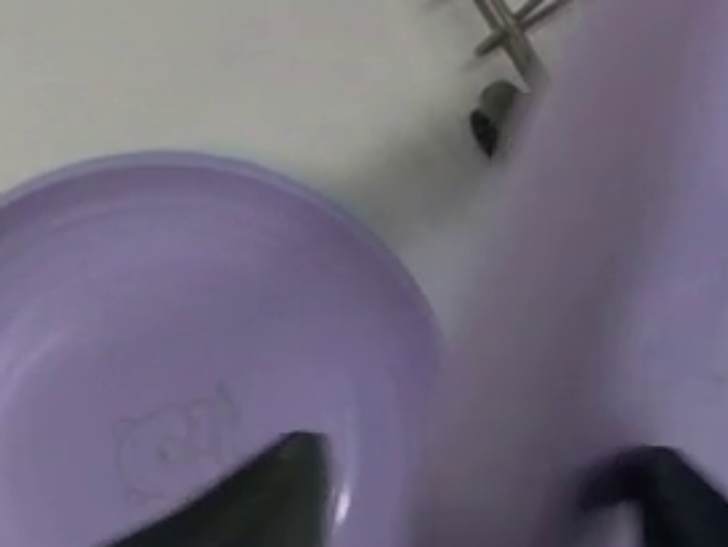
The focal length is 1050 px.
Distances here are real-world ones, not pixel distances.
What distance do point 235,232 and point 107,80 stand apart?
0.275 feet

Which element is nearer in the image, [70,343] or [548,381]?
[548,381]

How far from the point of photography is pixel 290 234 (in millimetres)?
378

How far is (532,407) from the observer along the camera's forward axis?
10.9 centimetres

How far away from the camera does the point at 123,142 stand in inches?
16.06

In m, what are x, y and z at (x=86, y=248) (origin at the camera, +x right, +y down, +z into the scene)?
(-0.089, -0.008, 0.356)

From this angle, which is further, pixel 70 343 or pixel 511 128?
pixel 511 128

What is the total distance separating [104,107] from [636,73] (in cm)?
32.9

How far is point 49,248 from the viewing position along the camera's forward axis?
1.149 feet

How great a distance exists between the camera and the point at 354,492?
378 mm

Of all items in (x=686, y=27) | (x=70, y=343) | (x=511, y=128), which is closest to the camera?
(x=686, y=27)

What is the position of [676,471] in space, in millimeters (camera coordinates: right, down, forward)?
(38, 24, 122)

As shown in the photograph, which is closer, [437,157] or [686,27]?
[686,27]

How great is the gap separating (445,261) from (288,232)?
0.081m

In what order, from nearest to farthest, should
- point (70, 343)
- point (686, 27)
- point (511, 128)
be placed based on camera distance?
point (686, 27) → point (70, 343) → point (511, 128)

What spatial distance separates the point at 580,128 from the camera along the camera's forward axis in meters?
0.109

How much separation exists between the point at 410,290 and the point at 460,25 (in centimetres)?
13.1

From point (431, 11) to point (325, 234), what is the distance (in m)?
0.123

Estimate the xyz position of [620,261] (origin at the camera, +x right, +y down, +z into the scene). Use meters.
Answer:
(0.026, -0.001, 0.103)

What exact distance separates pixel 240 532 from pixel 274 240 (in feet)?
0.897

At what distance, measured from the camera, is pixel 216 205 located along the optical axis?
36.9 centimetres

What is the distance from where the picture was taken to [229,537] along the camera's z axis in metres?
0.104

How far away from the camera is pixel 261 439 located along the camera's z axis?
37.2 cm
